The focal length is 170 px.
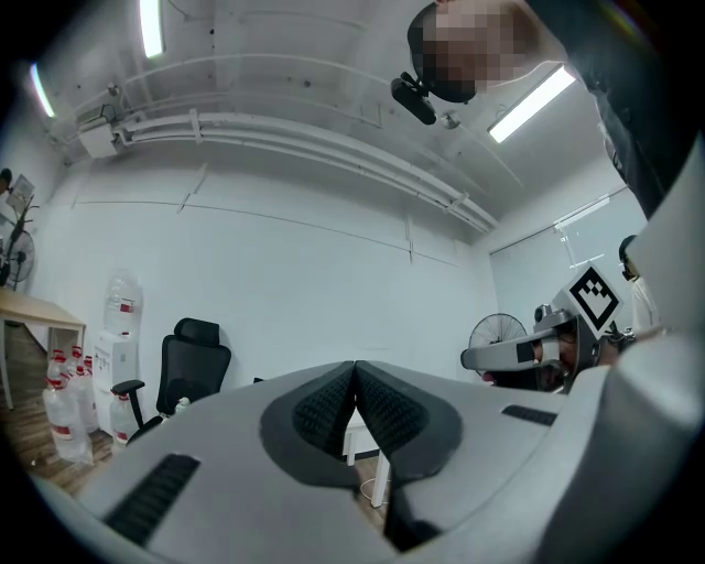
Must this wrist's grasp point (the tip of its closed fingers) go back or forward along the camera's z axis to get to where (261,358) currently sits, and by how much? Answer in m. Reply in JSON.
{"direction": "forward", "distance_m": 0.978}

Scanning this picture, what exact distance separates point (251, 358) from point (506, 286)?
303.5 centimetres

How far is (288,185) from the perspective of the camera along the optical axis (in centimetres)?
155.9

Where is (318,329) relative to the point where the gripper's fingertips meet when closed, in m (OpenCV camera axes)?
(-0.287, 0.341, 1.196)

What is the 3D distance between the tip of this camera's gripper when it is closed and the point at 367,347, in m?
1.410

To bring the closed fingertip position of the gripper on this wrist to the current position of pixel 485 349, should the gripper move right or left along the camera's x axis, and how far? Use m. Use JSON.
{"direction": "right", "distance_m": 0.135}

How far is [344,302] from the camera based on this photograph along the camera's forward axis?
1447 mm

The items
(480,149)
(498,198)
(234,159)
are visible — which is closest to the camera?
(234,159)

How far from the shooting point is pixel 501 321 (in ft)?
5.223

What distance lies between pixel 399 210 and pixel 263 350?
215.1 centimetres

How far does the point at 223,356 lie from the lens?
0.923 meters

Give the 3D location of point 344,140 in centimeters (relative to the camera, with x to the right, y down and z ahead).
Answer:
(-7.8, -124.2, 119.9)

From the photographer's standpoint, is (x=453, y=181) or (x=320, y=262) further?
(x=453, y=181)

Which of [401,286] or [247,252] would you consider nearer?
[247,252]

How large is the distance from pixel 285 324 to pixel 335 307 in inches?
16.91

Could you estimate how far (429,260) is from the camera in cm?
197.9

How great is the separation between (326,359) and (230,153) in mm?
2471

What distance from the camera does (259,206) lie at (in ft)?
4.539

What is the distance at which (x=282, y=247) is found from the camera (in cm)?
137.3

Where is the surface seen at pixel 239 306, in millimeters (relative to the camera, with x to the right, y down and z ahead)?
(-873, 194, 1126)

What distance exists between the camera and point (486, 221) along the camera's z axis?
6.840 feet

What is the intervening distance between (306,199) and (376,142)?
52.31 inches

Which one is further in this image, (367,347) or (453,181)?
(453,181)

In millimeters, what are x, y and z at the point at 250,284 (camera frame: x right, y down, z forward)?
(-815, 26, 1199)

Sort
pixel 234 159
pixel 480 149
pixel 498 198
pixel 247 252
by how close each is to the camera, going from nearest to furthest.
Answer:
pixel 247 252
pixel 234 159
pixel 480 149
pixel 498 198

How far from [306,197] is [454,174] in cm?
223.3

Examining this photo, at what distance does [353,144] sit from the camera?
4.042 feet
